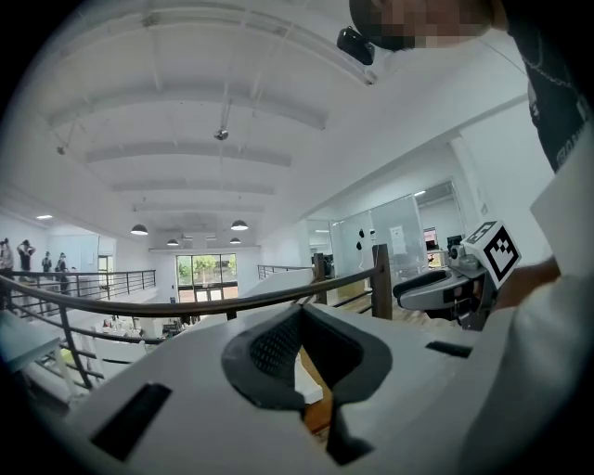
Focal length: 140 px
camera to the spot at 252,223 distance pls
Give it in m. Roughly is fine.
7.2
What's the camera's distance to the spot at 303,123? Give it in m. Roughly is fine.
2.4
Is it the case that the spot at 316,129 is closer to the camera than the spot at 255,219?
yes
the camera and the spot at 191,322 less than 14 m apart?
yes
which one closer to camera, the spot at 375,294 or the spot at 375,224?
spot at 375,294
